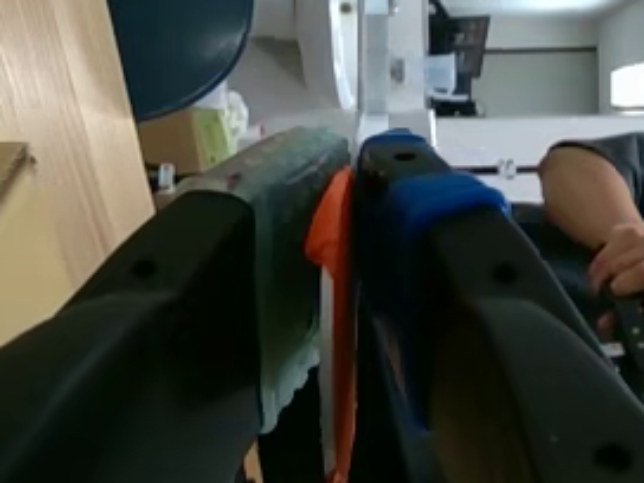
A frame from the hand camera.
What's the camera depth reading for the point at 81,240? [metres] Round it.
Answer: 0.51
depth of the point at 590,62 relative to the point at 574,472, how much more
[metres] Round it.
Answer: 2.86
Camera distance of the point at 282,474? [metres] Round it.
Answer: 0.97
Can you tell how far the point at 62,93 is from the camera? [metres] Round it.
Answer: 0.48
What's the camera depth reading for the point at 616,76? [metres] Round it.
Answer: 2.91
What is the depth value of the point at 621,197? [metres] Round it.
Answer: 0.93
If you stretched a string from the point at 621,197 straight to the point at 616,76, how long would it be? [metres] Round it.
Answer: 2.15
